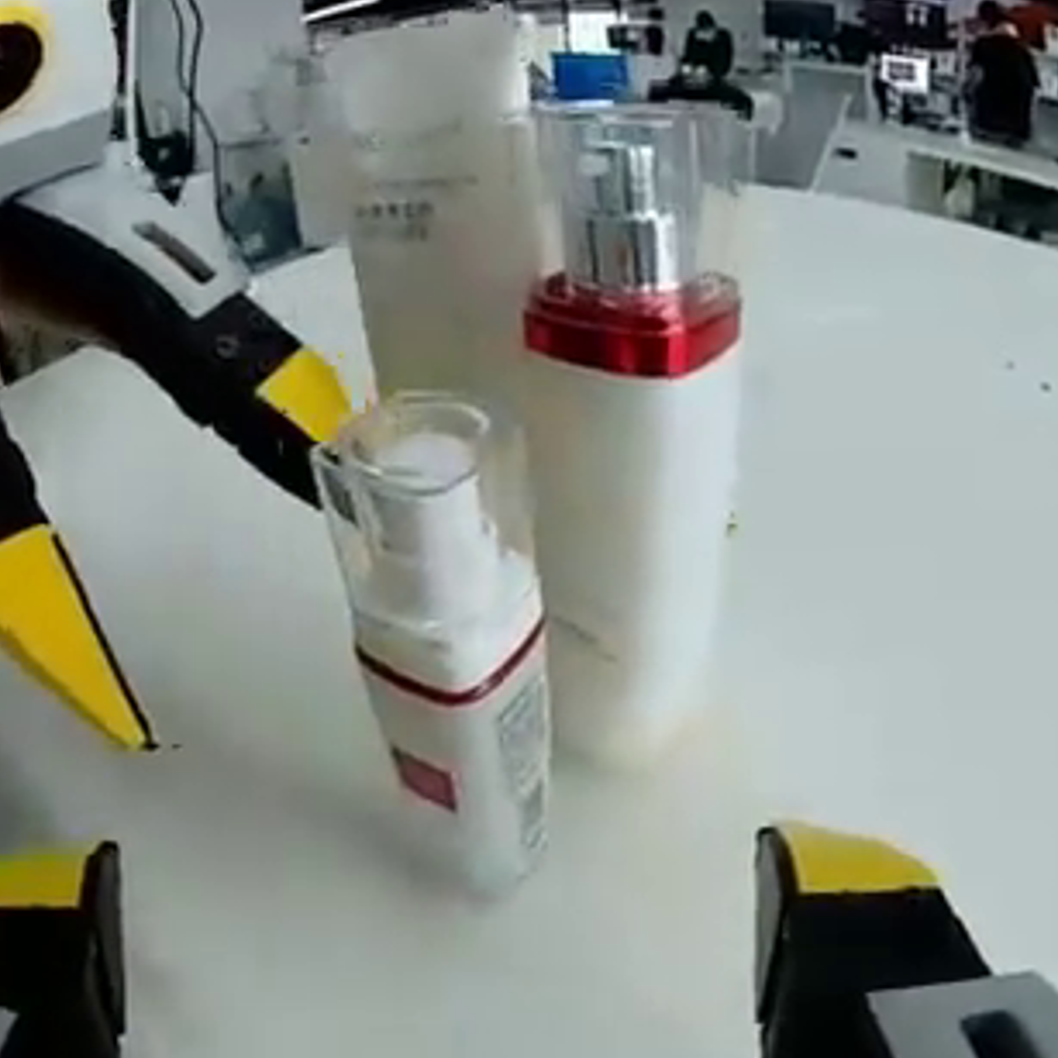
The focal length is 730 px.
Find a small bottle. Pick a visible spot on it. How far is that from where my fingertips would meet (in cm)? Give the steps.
Where the fingertips would meet: at (498, 825), depth ≈ 12.8 cm
Small bottle: at (422, 480), depth ≈ 10.5 cm
Ahead = object depth − fingertip depth = 10.5 − 12.8 = -2.3 cm
Right of the fingertips ≈ -1.4 cm
Down from the fingertips ≈ -6.2 cm
Total distance = √(ahead² + right² + down²) = √((-2.3)² + (-1.4)² + (-6.2)²) = 6.8 cm
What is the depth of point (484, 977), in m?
0.150
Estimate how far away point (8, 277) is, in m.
0.160
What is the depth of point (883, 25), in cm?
328.4
